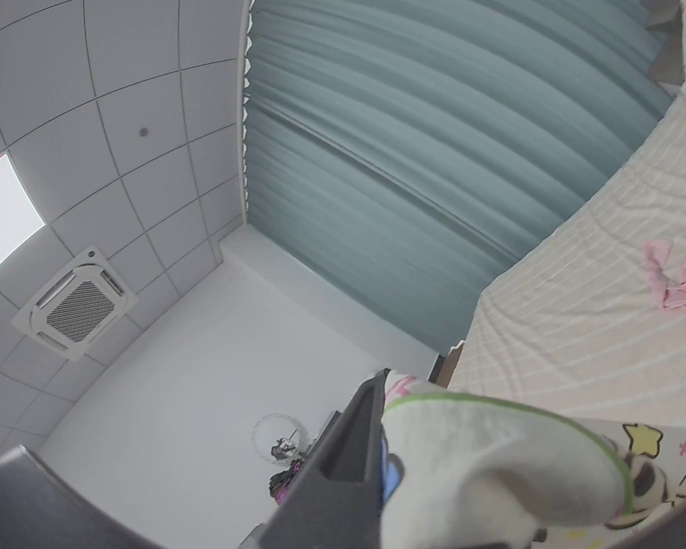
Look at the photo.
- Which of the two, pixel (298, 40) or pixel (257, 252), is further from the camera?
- pixel (257, 252)
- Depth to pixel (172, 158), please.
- about 1.85 m
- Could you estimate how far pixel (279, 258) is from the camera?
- about 3.14 m
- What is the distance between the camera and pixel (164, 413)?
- about 2.39 m
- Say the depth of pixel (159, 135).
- about 1.62 m
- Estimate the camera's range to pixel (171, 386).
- about 2.53 m
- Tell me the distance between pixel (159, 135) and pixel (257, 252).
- about 1.73 m
